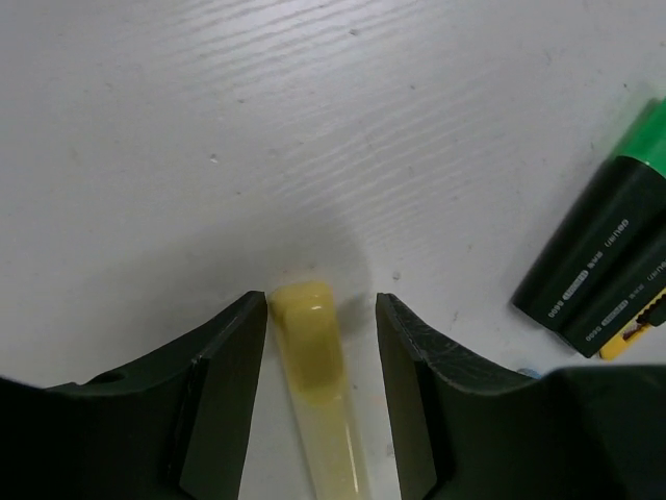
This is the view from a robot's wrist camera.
The Euclidean distance from the gripper fingertips to the pale yellow marker at (302, 307) is 0.3 in.
